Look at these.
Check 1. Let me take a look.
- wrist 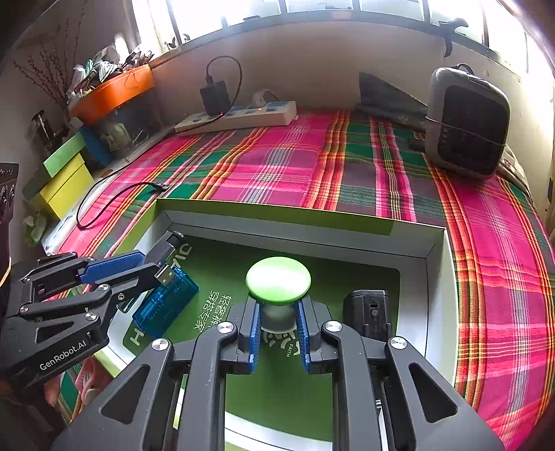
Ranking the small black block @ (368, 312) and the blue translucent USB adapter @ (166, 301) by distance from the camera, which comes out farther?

blue translucent USB adapter

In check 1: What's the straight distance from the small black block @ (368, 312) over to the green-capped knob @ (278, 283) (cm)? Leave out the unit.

5.1

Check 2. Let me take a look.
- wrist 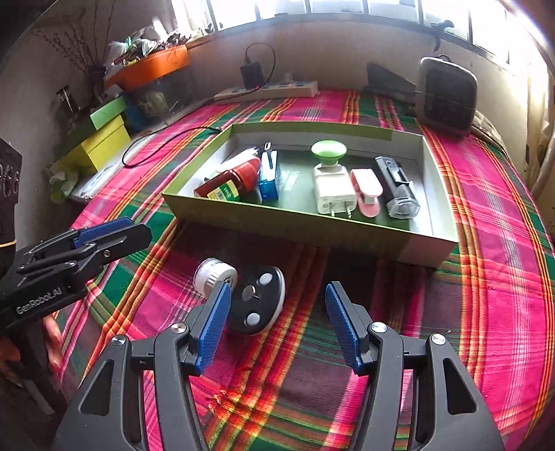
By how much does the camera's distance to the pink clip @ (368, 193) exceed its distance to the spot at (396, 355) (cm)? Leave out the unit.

9.3

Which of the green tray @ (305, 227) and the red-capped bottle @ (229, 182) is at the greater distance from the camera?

red-capped bottle

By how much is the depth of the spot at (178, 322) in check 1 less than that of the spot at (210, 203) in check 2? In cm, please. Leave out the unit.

2.6

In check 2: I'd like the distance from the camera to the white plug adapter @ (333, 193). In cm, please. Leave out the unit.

16.2

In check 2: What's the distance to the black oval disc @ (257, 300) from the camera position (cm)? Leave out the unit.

12.1

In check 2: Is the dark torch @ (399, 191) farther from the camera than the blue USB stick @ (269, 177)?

no

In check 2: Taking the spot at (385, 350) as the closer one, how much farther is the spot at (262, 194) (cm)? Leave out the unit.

13.3

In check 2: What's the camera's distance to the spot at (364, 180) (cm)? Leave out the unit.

16.3

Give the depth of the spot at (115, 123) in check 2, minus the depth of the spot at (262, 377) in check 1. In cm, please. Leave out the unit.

28.4

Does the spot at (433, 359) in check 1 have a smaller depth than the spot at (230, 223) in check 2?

yes

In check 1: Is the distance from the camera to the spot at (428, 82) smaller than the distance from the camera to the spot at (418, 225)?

no

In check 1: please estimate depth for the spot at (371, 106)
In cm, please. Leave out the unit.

32.6

